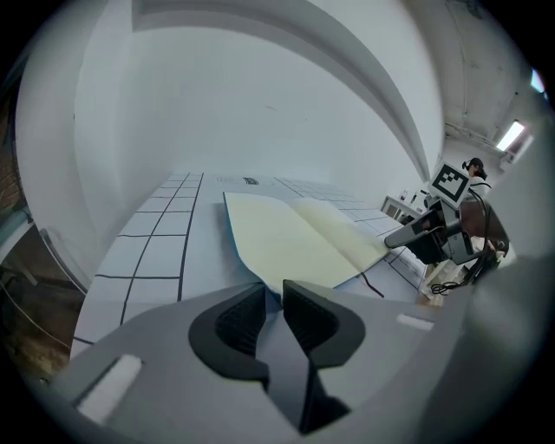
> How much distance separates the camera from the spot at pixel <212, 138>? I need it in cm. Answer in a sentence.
From the viewpoint of this photo, the spot at pixel <212, 138> is 37.6 cm away.
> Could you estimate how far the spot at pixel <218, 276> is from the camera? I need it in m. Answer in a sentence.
The spot at pixel <218, 276> appears at a camera distance of 0.114 m.
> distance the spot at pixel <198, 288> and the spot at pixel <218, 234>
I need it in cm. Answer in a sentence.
A straight line from the spot at pixel <198, 288> to the spot at pixel <218, 234> would be 8.2 cm long.
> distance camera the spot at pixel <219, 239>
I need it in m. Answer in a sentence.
Relative to the camera, the spot at pixel <219, 239> sits at a depth of 0.159 m.
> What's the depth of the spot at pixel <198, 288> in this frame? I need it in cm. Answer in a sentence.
The range from the camera to the spot at pixel <198, 288> is 9.7 cm.
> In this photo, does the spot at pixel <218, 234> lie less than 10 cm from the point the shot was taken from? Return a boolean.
False
